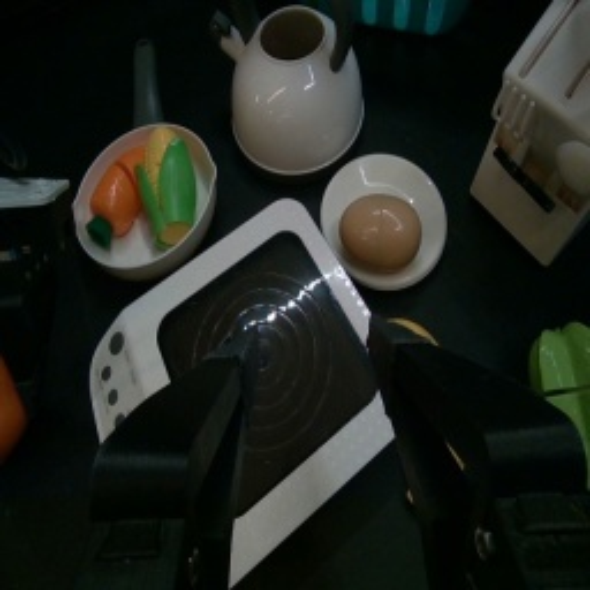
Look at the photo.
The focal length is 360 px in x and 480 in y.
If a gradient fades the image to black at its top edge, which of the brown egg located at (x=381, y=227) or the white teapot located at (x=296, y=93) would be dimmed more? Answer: the white teapot
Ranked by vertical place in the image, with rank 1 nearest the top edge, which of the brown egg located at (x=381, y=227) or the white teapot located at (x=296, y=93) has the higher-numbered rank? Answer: the brown egg
